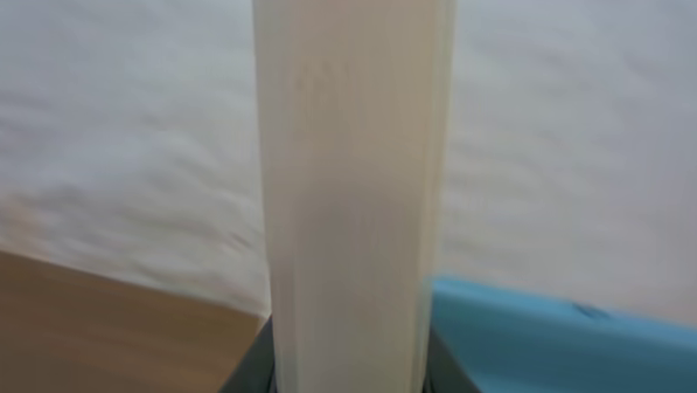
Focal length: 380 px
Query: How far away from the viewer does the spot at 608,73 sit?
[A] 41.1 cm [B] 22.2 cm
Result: A
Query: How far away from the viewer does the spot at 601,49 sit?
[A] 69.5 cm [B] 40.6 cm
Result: B
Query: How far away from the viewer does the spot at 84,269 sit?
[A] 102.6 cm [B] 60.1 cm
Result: B
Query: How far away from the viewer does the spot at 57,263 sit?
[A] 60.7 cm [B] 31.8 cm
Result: A
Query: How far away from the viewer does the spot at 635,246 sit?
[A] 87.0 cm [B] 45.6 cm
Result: B
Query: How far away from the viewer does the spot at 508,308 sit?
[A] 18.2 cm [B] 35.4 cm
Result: A
